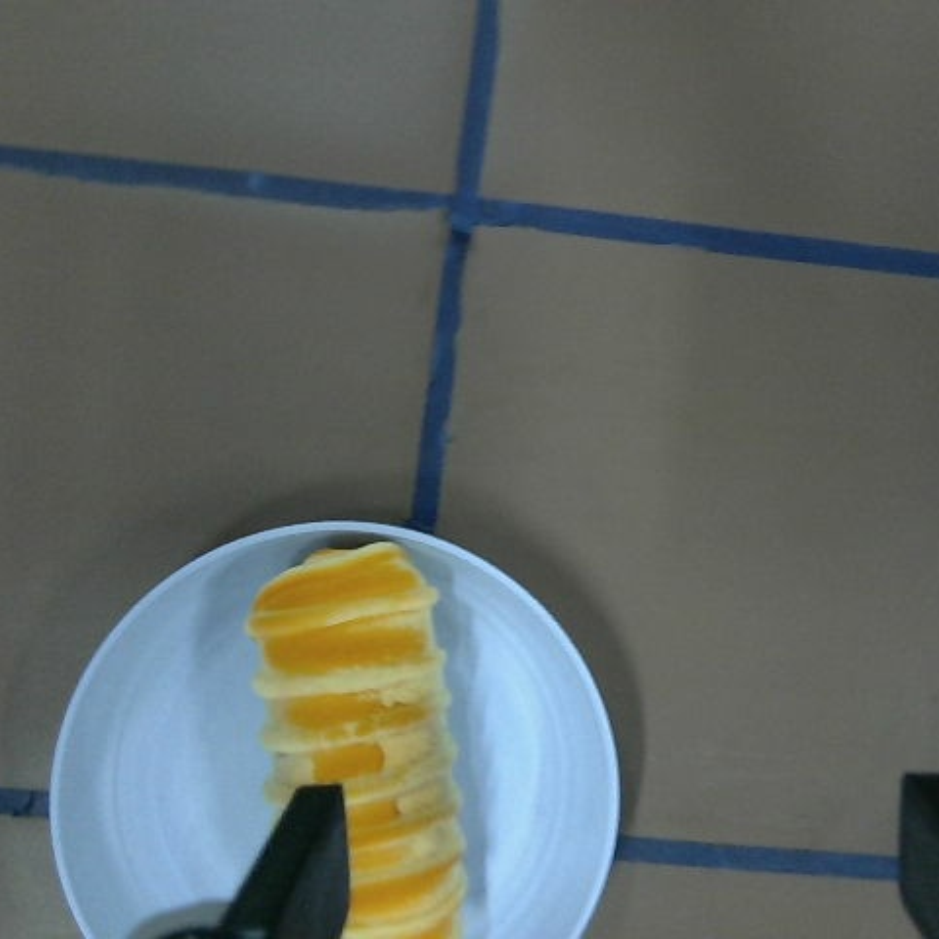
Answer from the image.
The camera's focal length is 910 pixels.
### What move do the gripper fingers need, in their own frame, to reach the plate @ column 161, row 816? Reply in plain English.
Looks like 0.162 meters left, 0.093 meters down and 0.176 meters forward.

